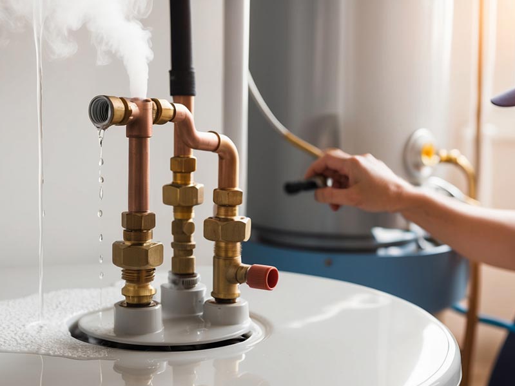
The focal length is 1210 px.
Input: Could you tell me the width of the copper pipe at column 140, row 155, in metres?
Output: 0.018 m
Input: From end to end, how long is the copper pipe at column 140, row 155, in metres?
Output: 0.100 m
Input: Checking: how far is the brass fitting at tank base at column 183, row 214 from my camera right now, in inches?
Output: 45.6 in
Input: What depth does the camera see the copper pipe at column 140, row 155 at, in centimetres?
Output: 107.3 cm
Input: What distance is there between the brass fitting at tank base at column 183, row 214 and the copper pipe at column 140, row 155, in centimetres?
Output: 10.6 cm
